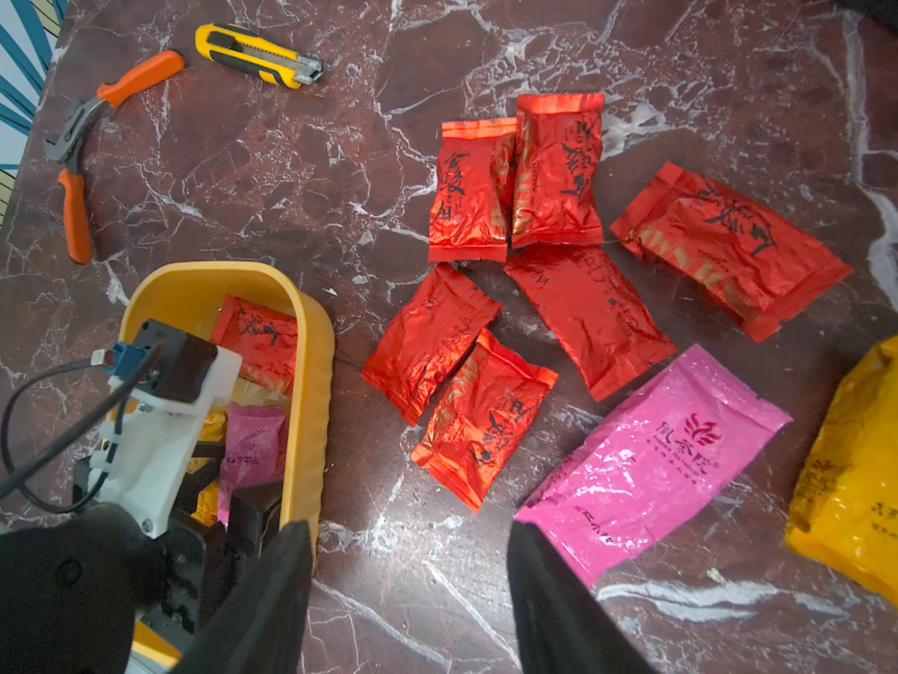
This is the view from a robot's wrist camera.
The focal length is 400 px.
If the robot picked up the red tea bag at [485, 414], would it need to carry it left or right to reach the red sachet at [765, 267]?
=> right
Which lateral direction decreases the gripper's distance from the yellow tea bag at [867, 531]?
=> right
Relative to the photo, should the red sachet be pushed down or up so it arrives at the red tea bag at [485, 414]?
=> down
